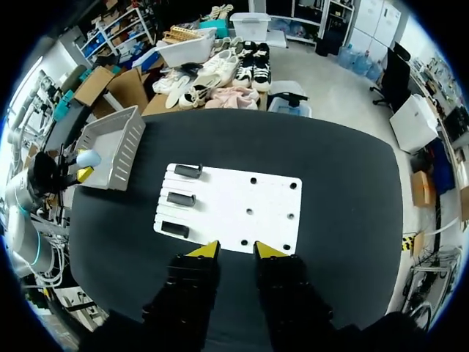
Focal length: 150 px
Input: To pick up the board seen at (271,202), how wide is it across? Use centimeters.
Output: 16.0 centimeters, roughly.
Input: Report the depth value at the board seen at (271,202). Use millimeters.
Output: 292 millimeters.
